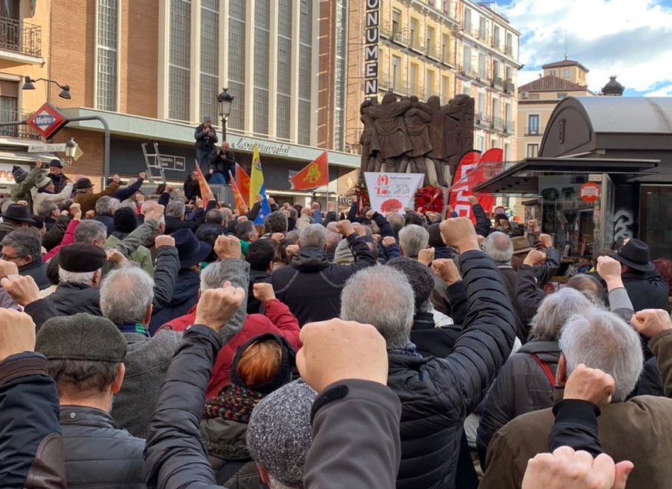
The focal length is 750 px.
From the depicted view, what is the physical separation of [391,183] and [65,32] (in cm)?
1629

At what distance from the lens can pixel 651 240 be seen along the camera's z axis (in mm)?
9972

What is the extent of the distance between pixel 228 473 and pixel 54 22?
25.3m

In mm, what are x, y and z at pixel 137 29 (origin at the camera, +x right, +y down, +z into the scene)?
(-7433, -8052, 28195)

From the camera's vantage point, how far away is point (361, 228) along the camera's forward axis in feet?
26.4

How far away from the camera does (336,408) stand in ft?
4.43

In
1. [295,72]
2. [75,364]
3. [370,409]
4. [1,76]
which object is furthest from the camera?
[295,72]

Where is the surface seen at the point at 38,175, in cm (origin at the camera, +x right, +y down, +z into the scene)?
(-415, -95, 1046)

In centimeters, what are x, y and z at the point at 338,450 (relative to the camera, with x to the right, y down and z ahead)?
(0, 36, 132)

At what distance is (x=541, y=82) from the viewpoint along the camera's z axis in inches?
2875

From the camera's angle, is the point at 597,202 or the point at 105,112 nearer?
the point at 597,202

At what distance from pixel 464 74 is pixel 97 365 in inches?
2192

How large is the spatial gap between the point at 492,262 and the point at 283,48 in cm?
3380

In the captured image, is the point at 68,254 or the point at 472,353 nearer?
the point at 472,353

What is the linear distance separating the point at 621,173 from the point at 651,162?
405 mm

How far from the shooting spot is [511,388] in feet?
10.9

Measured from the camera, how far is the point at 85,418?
7.71 ft

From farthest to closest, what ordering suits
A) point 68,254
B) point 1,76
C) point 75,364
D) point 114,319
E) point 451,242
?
point 1,76, point 68,254, point 114,319, point 451,242, point 75,364

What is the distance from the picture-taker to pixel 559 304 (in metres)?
3.41

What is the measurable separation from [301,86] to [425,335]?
112 feet

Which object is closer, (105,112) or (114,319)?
(114,319)

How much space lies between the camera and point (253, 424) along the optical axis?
1.90 metres

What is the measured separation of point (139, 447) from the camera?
2327mm
